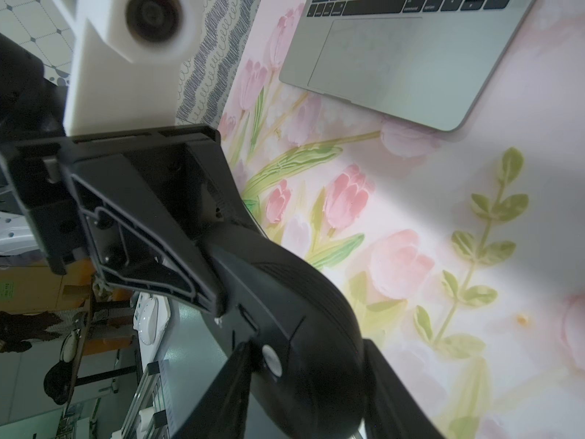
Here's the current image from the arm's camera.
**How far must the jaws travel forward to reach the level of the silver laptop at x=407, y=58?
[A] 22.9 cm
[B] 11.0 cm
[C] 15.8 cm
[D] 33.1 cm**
A

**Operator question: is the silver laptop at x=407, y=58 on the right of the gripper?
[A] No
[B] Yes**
B

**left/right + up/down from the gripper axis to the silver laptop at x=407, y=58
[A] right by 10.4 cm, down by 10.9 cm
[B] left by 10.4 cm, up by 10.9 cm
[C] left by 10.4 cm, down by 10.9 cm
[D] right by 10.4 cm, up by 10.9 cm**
D

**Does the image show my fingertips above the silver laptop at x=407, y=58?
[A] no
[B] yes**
A

